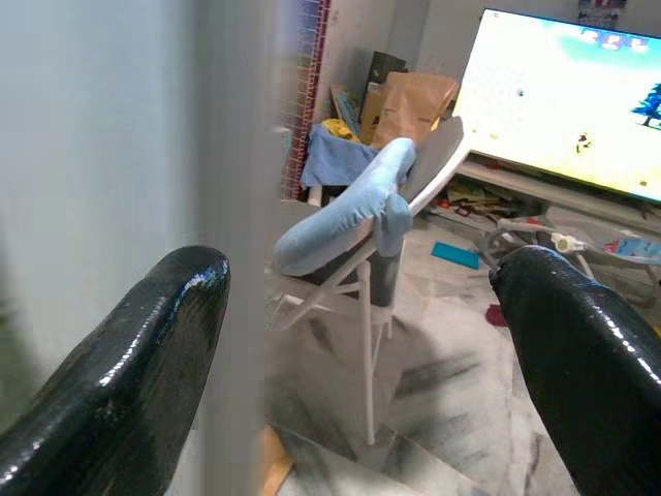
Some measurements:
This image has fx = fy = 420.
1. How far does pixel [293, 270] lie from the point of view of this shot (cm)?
That's 79.5 centimetres.
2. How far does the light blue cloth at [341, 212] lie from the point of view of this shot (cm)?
That's 71.6 centimetres.
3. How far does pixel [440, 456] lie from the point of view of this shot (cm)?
That's 97.8 centimetres.
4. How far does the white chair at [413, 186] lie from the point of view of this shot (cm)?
That's 76.4 centimetres.
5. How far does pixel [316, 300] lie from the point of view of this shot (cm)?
That's 83.6 centimetres.
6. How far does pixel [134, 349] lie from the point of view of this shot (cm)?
That's 6.1 centimetres.
